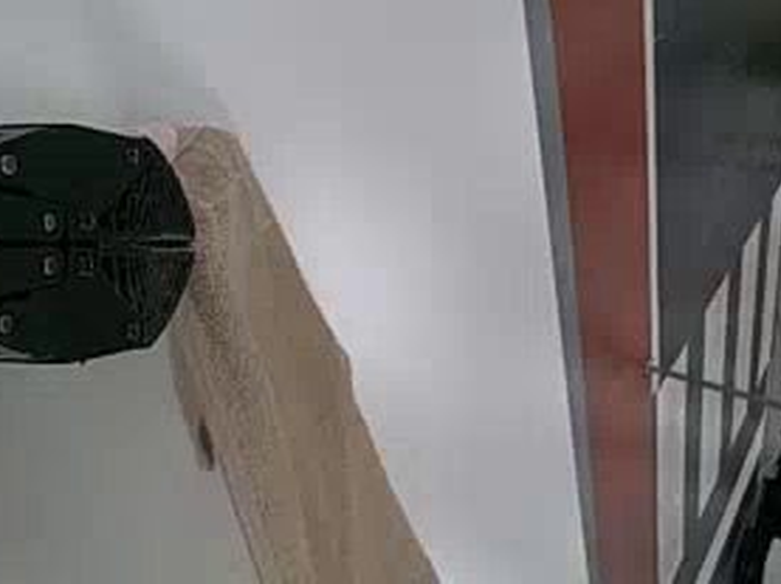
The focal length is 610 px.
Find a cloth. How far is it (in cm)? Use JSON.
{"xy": [263, 370], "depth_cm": 36.1}
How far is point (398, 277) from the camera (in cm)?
45.6
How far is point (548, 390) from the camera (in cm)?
67.8
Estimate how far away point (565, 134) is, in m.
2.31
